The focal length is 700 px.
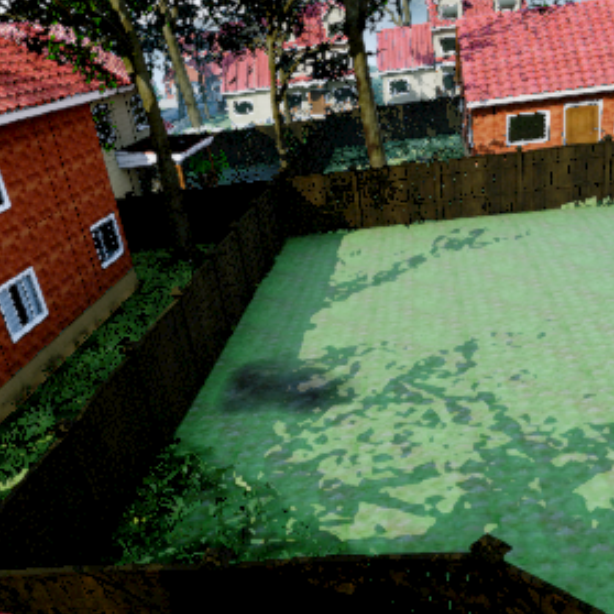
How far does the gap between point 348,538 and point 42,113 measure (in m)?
16.2

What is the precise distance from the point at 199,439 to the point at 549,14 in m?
30.7

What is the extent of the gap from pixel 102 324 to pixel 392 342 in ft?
33.3

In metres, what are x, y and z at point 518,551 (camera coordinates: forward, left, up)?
(10.43, -3.31, -3.85)

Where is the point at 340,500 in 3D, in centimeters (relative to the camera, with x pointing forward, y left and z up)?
(1241, -61, -357)

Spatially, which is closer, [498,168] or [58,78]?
[58,78]

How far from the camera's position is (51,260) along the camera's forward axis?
21.1 metres

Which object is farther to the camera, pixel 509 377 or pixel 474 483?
pixel 509 377

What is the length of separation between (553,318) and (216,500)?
35.0 feet

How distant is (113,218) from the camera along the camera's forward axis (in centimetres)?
2552

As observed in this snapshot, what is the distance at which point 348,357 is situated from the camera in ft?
59.8

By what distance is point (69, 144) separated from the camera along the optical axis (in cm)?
2313

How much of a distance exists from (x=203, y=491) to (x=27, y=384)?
7.90 metres

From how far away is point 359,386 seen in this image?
16.6 metres

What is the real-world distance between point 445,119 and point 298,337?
34.6 meters

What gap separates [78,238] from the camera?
2281cm

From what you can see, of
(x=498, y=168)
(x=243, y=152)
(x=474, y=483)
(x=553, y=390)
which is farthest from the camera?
(x=243, y=152)

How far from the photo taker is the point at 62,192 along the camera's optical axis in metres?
22.3

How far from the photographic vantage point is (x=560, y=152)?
2805 centimetres

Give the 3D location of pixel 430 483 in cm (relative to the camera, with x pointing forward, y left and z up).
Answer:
(1249, -227, -328)

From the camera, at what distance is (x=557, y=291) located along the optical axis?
20.4m

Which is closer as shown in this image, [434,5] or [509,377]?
[509,377]

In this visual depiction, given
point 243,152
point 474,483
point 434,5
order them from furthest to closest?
point 434,5
point 243,152
point 474,483
